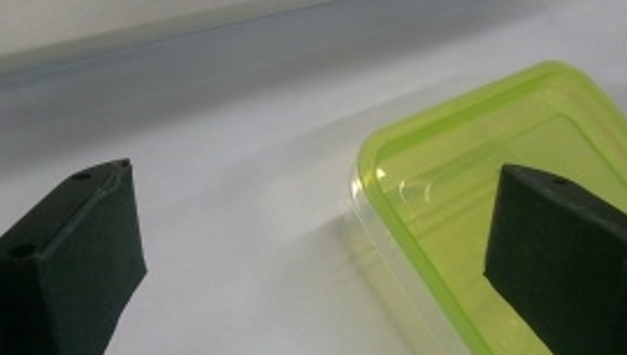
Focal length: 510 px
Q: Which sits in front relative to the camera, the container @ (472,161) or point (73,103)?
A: point (73,103)
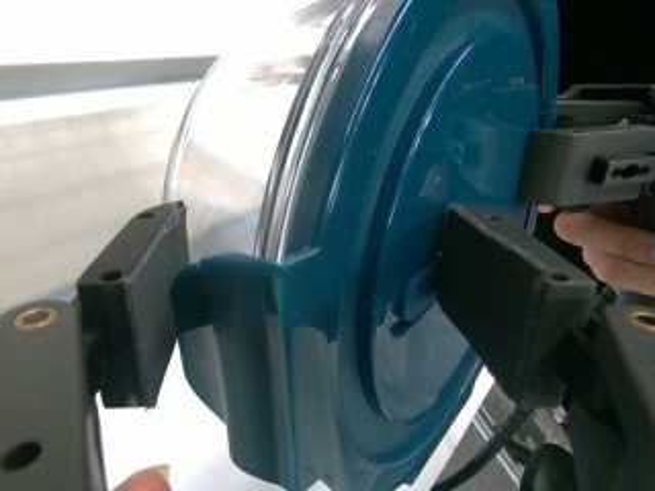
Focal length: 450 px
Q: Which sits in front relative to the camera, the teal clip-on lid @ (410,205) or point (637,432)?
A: point (637,432)
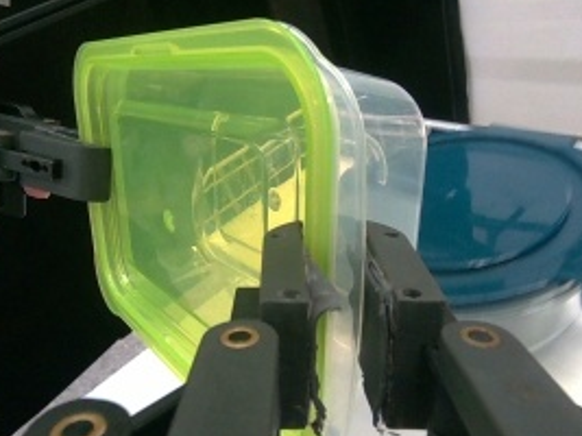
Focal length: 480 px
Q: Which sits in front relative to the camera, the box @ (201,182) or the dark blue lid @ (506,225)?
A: box
